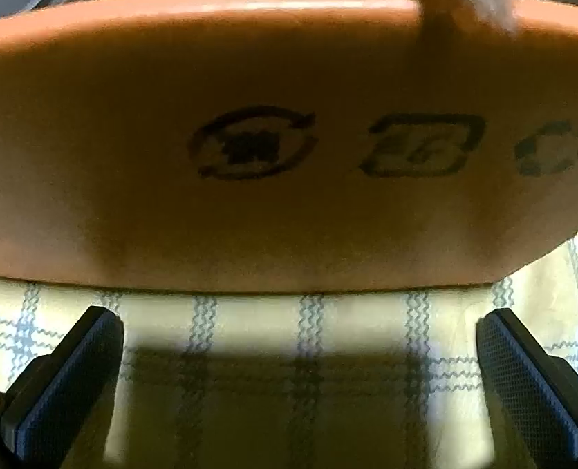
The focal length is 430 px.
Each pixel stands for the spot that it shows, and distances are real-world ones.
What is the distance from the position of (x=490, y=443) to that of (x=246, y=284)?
3.25 inches

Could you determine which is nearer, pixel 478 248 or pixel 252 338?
pixel 478 248

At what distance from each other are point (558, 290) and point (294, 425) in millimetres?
90

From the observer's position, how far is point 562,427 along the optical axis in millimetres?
64

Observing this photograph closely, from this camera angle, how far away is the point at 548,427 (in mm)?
69

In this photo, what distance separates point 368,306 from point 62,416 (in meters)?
0.084

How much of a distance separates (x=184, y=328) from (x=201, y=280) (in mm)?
19

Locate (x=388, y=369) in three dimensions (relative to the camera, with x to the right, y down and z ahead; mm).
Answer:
(27, 37, 111)

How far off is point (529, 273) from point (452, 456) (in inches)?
2.37

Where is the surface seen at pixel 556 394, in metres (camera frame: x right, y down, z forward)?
(0.054, 0.034, 0.070)

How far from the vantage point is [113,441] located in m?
0.105

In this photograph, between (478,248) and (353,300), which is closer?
(478,248)

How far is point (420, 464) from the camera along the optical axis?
10.0 centimetres

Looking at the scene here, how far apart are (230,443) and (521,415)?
0.074m

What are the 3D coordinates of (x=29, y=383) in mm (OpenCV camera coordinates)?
(-55, 33, 75)

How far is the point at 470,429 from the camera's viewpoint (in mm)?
103

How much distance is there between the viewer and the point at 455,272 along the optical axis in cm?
10.6

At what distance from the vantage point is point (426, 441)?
10.3 cm

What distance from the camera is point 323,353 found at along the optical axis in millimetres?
114

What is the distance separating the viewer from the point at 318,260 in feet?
0.307
